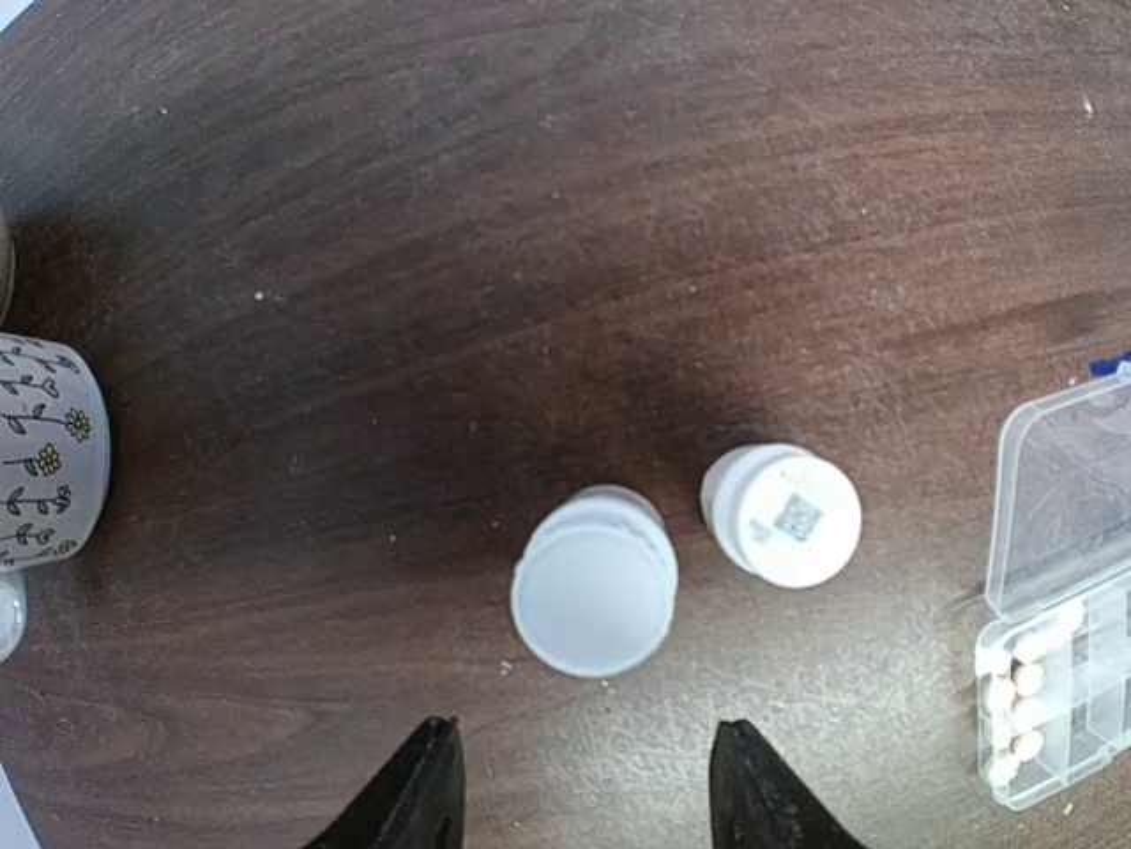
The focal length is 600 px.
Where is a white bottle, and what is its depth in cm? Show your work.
Pixel: (783, 513)
Opposite edges: (750, 572), (809, 453)
Size in the image = sqrt((809 - 750)^2 + (572 - 453)^2) = 133 px
True size: about 2.5 cm
Distance = focal length * true size / size in the image = 600 * 2.5 / 133 = 11.3 cm
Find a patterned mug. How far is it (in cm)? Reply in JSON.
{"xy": [64, 407], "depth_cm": 15.0}
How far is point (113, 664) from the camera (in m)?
0.18
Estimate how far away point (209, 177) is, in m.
0.17
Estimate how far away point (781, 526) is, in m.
0.11
